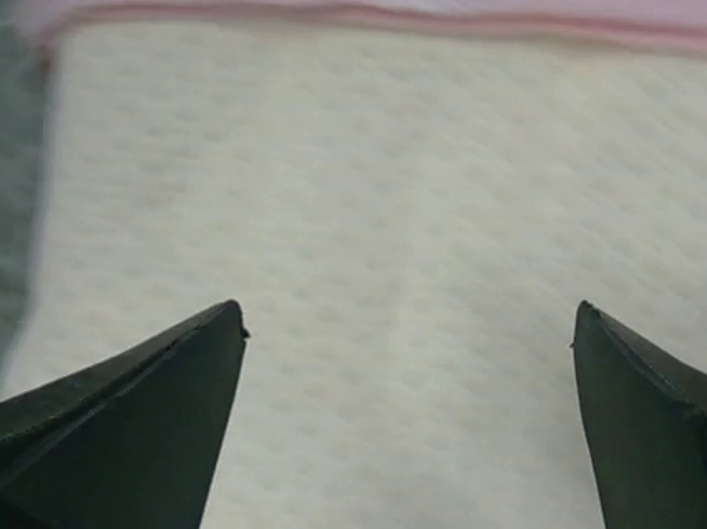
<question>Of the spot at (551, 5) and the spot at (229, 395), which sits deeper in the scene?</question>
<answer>The spot at (551, 5)</answer>
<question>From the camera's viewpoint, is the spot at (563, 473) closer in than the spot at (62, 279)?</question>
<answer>Yes</answer>
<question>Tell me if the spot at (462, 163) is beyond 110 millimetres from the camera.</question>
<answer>Yes</answer>
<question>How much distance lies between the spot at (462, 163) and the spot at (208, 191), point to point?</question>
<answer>108 millimetres</answer>
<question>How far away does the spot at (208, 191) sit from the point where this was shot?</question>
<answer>285 millimetres</answer>
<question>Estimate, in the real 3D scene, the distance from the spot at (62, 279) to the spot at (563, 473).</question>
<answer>227 millimetres</answer>
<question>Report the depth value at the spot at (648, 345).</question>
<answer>113 millimetres</answer>
